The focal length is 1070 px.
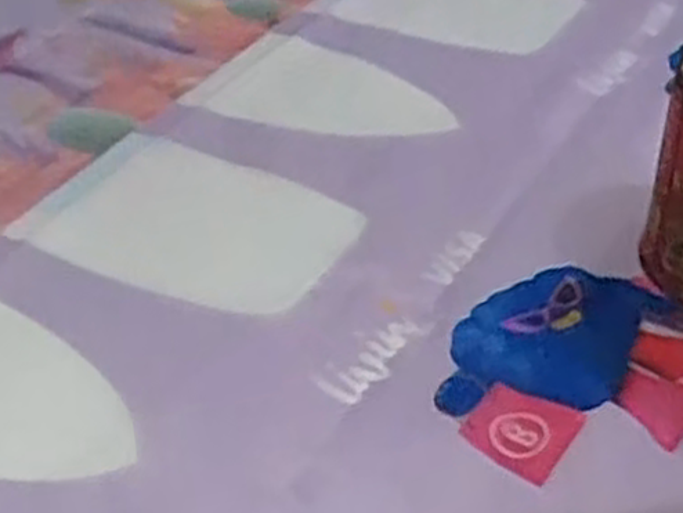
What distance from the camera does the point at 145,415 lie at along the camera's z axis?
65.0 cm

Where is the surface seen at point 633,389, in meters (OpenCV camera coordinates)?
(0.184, 0.084, 0.672)

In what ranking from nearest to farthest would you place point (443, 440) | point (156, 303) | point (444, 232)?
point (443, 440) < point (156, 303) < point (444, 232)

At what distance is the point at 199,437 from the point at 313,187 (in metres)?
0.295

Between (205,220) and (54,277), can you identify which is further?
(205,220)

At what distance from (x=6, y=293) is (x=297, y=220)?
0.238 m

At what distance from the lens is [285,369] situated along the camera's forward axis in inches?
26.90

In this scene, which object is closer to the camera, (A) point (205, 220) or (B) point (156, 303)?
(B) point (156, 303)

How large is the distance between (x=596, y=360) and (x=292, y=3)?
0.618m

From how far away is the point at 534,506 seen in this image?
603mm

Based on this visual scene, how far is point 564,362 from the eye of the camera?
0.693 meters

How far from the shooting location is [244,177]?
0.873 meters

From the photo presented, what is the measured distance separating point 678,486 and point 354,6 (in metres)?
0.705

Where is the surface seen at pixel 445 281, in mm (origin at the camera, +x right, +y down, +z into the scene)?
(75, 18, 766)

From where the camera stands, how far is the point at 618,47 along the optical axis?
1037 mm

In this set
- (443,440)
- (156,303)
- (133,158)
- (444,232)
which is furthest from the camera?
(133,158)

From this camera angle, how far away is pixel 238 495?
24.15 inches

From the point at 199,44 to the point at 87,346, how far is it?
450 millimetres

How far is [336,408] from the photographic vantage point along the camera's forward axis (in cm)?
66.8

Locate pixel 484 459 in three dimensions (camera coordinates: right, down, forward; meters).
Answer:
(0.086, 0.122, 0.634)

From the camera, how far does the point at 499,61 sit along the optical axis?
103.2 cm

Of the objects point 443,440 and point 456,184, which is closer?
point 443,440

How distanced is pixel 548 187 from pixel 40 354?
41.1 cm
